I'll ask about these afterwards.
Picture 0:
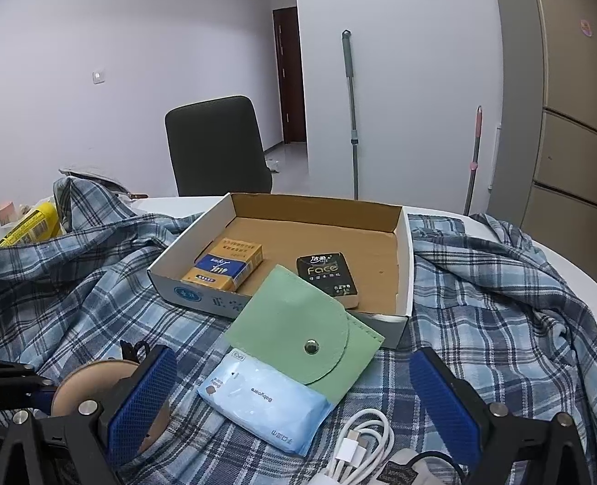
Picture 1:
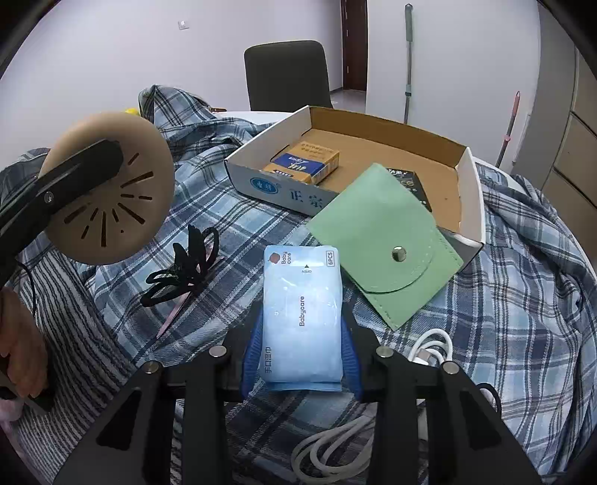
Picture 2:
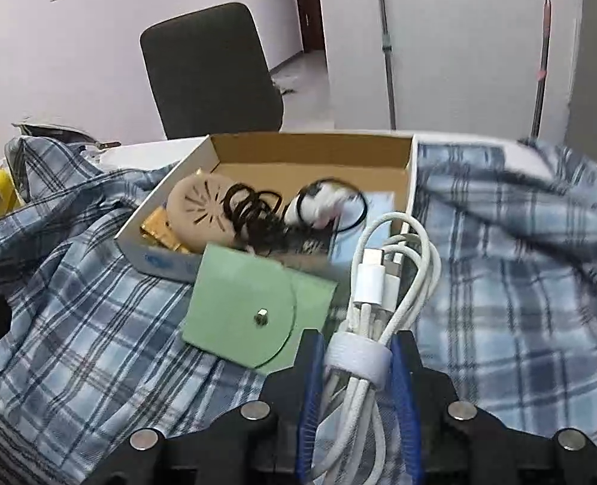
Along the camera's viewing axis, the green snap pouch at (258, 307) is 22.9 centimeters out.
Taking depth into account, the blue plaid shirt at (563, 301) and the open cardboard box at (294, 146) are 30.3 centimeters apart.
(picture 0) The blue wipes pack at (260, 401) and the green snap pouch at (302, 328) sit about 5.9 centimeters from each other.
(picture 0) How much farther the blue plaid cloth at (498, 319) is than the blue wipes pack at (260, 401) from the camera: 7.1 centimeters.
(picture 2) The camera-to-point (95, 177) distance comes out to 39.2 centimeters.
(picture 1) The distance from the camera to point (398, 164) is 25.3 centimeters.
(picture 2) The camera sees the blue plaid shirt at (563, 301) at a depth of 21.2 centimeters.
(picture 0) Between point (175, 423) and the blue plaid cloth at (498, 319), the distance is 29.8 centimeters.
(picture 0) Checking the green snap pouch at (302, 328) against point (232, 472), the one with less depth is point (232, 472).
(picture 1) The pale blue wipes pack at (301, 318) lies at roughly 10.7 centimeters from the camera.
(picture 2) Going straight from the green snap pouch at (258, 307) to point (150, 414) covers 10.3 centimeters.
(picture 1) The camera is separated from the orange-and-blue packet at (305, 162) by 22.9 centimeters.
